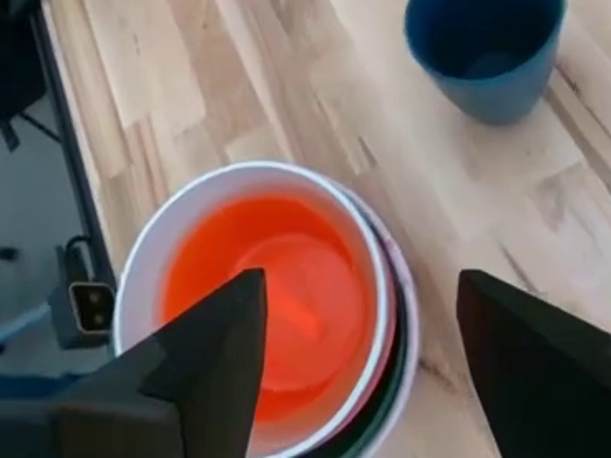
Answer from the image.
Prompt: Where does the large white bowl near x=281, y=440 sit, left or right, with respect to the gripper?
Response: left

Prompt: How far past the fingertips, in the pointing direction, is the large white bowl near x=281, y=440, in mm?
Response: 101 mm

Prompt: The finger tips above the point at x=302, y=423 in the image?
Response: yes

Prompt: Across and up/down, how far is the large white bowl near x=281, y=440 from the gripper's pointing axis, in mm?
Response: left 25 mm, then down 141 mm

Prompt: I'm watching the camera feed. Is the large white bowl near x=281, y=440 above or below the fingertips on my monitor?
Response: below

